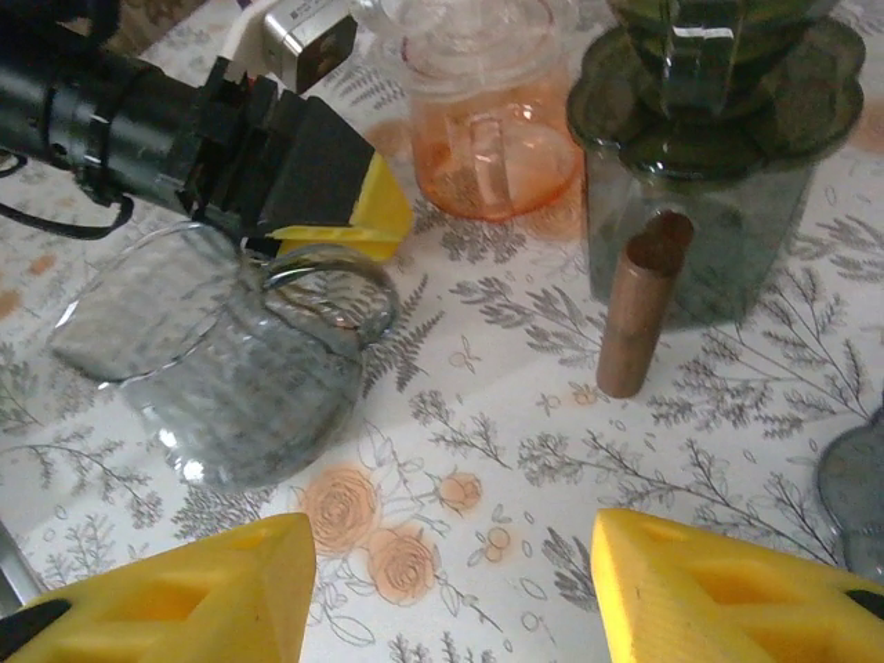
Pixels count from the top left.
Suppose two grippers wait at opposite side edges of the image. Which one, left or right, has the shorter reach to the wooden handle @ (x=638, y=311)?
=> Right.
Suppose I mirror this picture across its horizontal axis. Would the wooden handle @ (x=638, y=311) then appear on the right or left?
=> Right.
